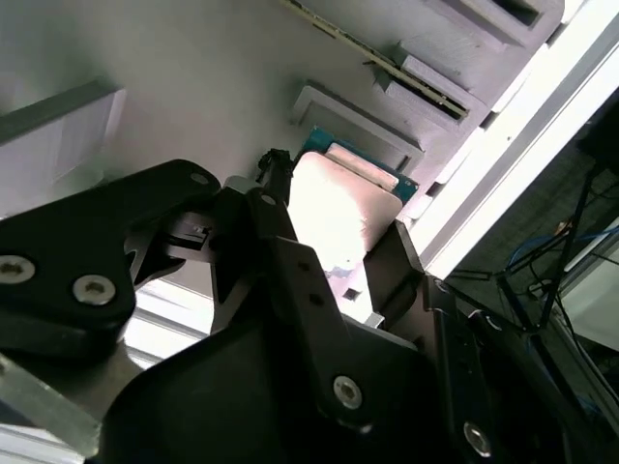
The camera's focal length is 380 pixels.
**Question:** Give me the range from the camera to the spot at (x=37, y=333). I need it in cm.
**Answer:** 5.8 cm

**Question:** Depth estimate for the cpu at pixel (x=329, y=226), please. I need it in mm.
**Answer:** 149 mm

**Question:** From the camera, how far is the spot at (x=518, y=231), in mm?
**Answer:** 1165 mm

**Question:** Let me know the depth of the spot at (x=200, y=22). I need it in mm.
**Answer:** 151 mm

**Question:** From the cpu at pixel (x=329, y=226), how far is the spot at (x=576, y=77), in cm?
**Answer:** 12.4 cm

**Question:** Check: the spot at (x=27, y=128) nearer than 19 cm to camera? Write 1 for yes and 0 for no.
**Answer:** 1

